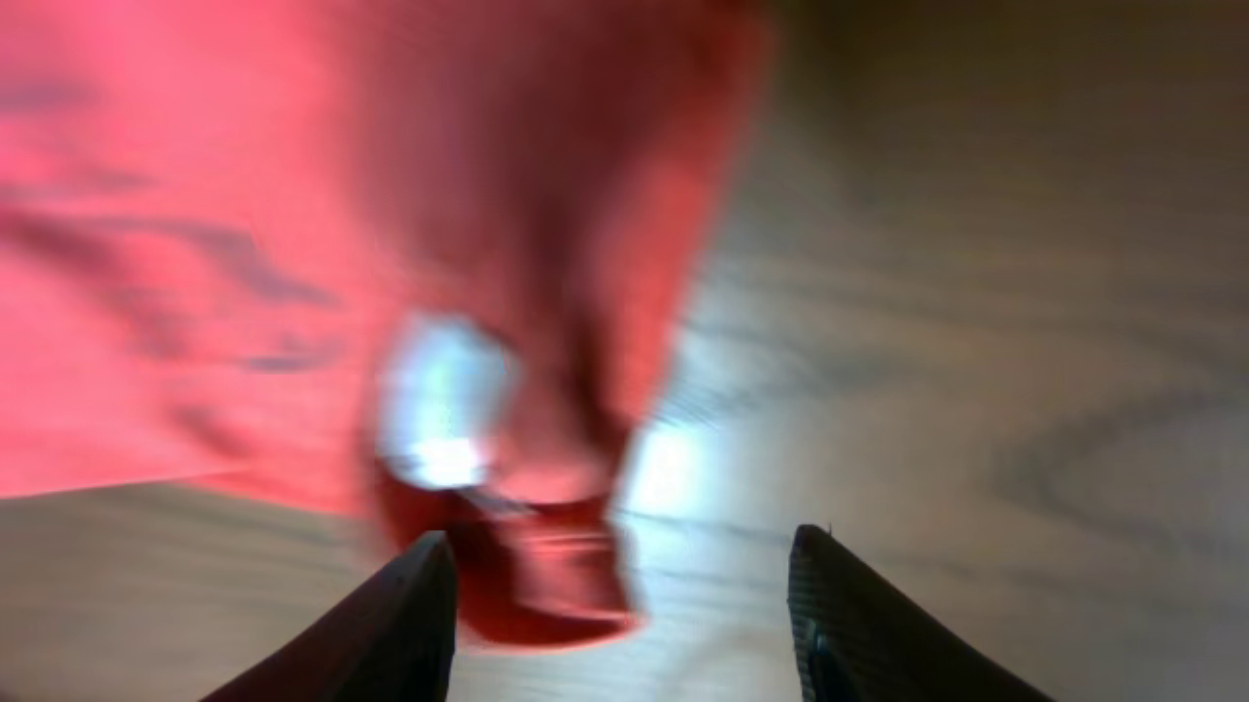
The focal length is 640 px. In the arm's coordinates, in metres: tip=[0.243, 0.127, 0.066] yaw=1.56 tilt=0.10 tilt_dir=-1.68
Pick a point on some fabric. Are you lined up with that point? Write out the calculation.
Fabric: pixel (301, 168)
Going straight down, the gripper lands at: (649, 355)
Offset right in the image ≈ -0.089 m
Offset up in the image ≈ 0.047 m
Image right, in the arm's axes = (cos(yaw), sin(yaw)) = (cos(1.56), sin(1.56)) = (0.011, 1.000)
Image up, in the arm's axes = (-sin(yaw), cos(yaw)) = (-1.000, 0.011)
Move = offset right × image right + offset up × image up = -0.089 × (0.011, 1.000) + 0.047 × (-1.000, 0.011) = (-0.048, -0.088) m
Goal = tip + move = (0.243, 0.127) + (-0.048, -0.088) = (0.195, 0.039) m
Length of the move = √((-0.048)² + (-0.088)²) = 0.100 m
Lined up (within 0.02 m)? 0.100 ≥ 0.02, so no
